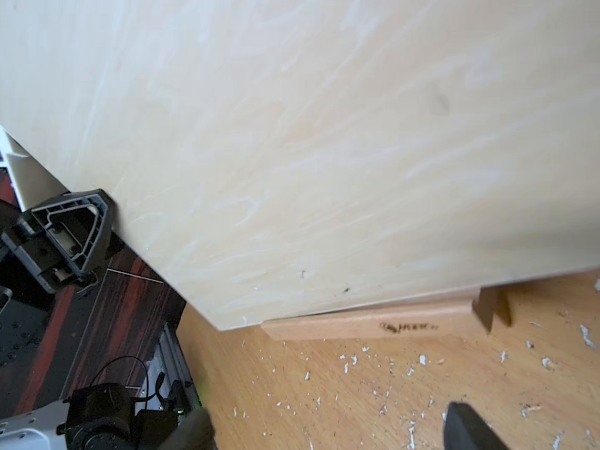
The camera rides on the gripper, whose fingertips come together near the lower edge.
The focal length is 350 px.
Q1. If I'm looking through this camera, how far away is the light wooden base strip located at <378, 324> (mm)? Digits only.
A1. 218

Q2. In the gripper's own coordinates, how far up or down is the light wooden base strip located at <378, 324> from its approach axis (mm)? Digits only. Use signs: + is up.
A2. -60

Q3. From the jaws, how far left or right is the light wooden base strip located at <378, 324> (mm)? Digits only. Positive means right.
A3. 32

